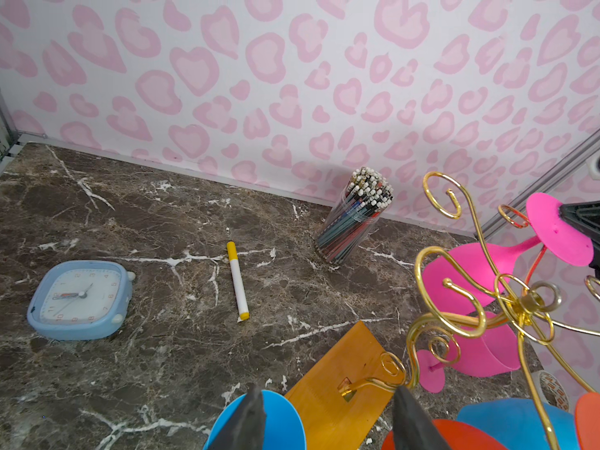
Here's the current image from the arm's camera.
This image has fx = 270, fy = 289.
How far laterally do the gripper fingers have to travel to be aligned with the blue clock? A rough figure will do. 30 cm left.
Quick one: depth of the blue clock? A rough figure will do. 34 cm.
